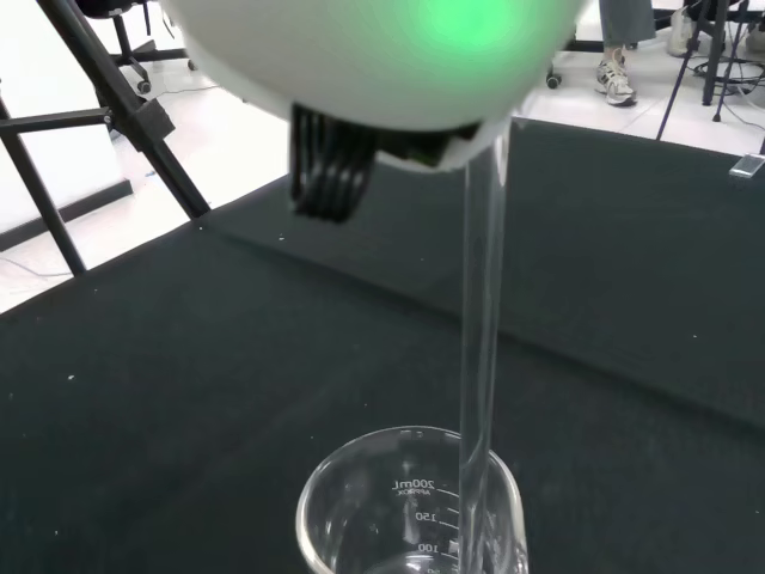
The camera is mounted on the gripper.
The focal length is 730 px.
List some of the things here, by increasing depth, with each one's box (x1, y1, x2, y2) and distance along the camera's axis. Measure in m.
1. clear glass beaker: [296, 427, 527, 574]; 0.254 m
2. black metal stand: [38, 0, 209, 219]; 0.603 m
3. black tripod: [0, 0, 209, 275]; 0.603 m
4. black metal stand: [0, 97, 86, 276]; 0.636 m
5. sneaker: [596, 50, 637, 106]; 2.869 m
6. sneaker: [666, 8, 696, 57]; 3.329 m

